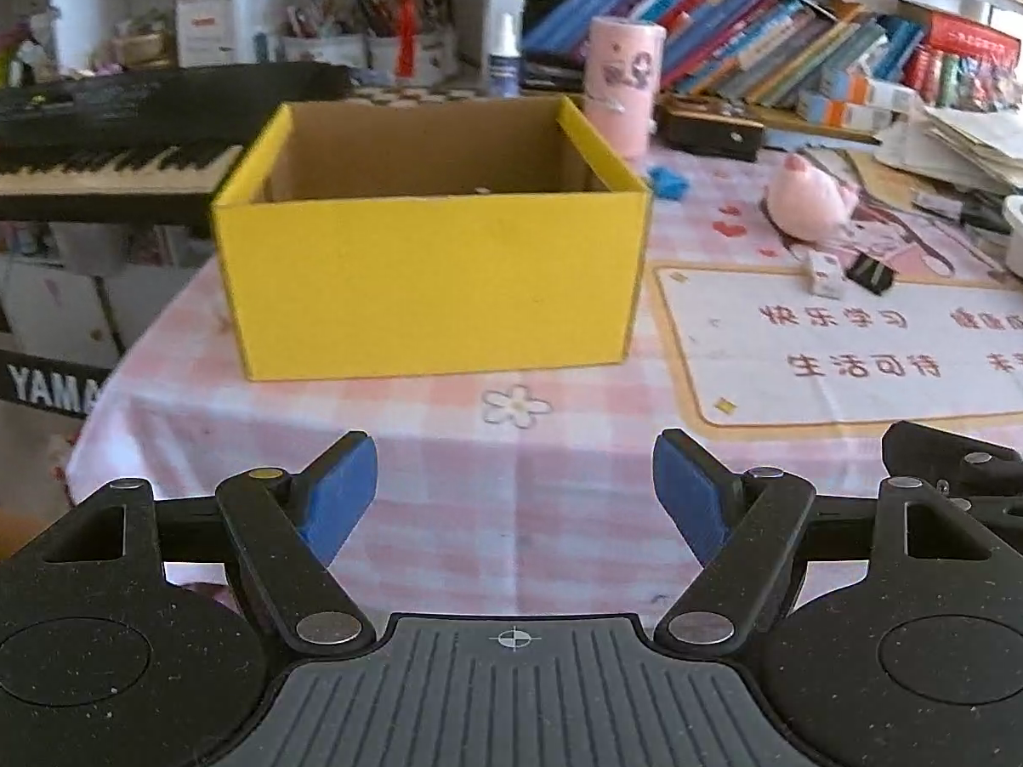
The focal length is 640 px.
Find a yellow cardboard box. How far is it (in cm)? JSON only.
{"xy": [451, 237], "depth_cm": 33.4}
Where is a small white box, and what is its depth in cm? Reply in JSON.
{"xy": [205, 37], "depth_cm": 88.7}
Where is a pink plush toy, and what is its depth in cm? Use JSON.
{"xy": [809, 207], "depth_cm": 53.9}
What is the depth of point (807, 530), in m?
0.085
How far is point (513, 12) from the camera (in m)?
0.772
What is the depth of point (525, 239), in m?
0.342
